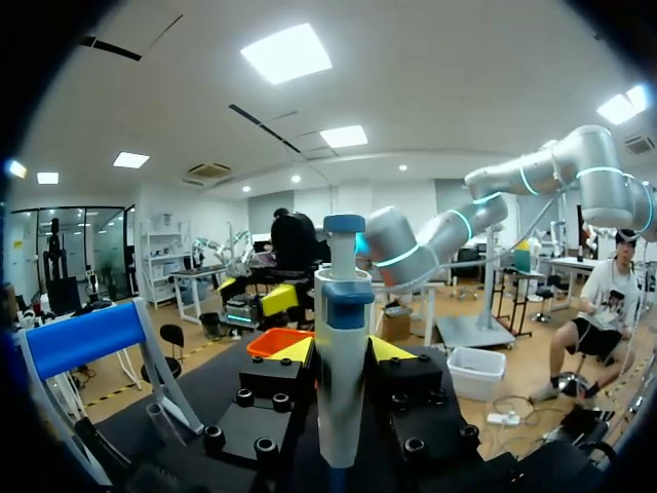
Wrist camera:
<question>how far behind the pipette at <341, 340>, depth-wise, is the spot at pixel <190, 321>?</question>
<answer>8.3 ft</answer>
<question>What's the as-the-crow-flies distance from the pipette at <341, 340> to the spot at pixel <482, 150>?</question>
<answer>14.1 ft</answer>
<question>What depth does the camera see the spot at pixel <482, 150> at?</question>
<answer>9.6 ft</answer>
<question>What's the camera depth reading for the spot at pixel <164, 224>?</question>
<answer>11.4 ft</answer>
<question>How far back from the lens is the spot at pixel <396, 183>?</question>
<answer>16.4 ft</answer>
<question>Tell which is farther away: the spot at pixel <487, 408> or the spot at pixel <343, 244>.</question>
<answer>the spot at pixel <487, 408></answer>
<question>What's the camera's distance to the spot at pixel <340, 332>?</question>
<answer>0.3 ft</answer>
<question>How far is the spot at pixel <396, 183> away from the spot at pixel <340, 332>?</question>
<answer>17.8 ft</answer>
